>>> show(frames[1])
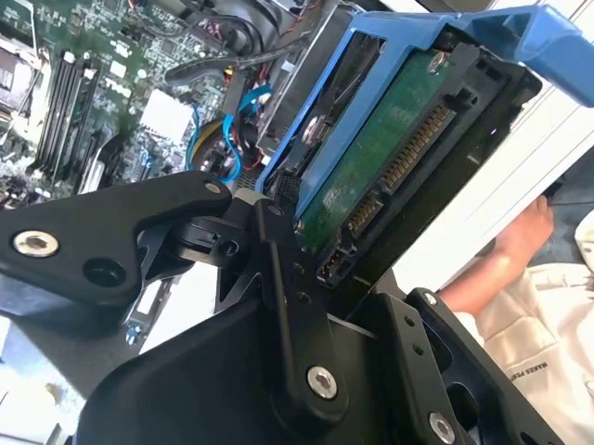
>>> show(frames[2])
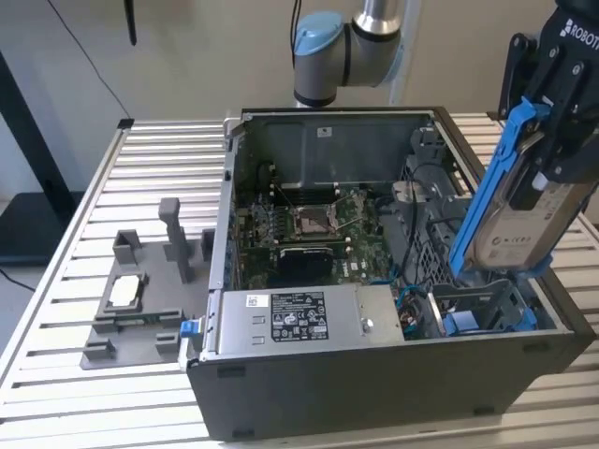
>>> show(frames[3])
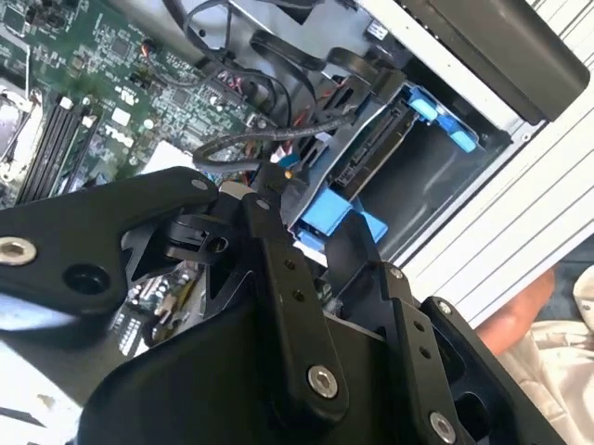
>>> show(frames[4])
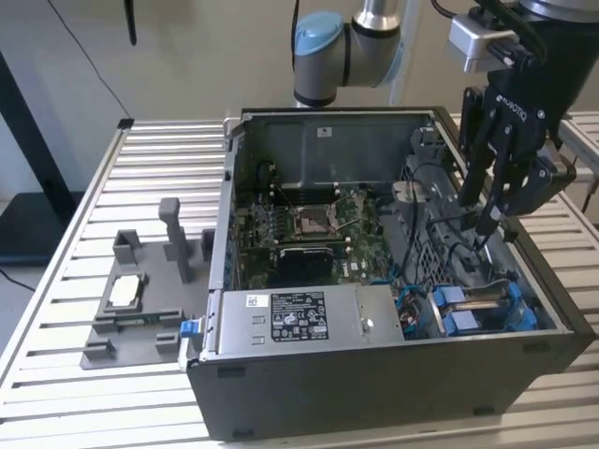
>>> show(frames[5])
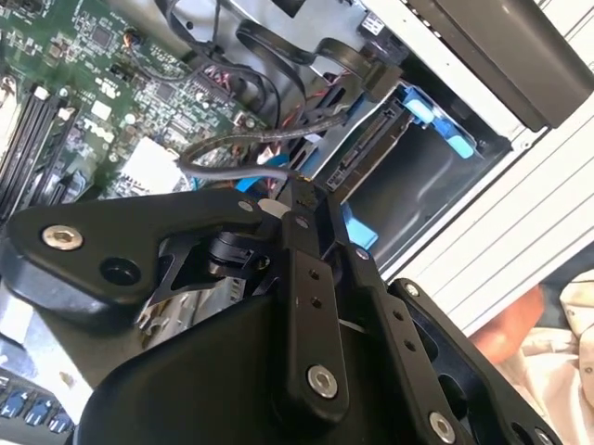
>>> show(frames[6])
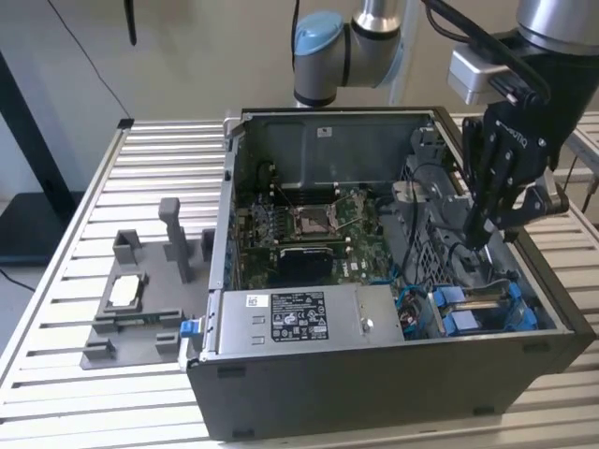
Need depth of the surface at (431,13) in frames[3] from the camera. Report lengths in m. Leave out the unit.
0.166

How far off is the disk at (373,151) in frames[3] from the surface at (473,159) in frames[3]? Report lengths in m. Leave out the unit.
0.063

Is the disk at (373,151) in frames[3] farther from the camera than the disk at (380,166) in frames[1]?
Yes

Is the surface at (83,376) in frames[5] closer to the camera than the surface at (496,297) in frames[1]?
Yes

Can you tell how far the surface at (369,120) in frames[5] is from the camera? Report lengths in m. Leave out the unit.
0.201

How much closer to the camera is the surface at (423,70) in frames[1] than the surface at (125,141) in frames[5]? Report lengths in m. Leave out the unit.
0.222

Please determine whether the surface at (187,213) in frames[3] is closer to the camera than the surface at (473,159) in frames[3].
Yes

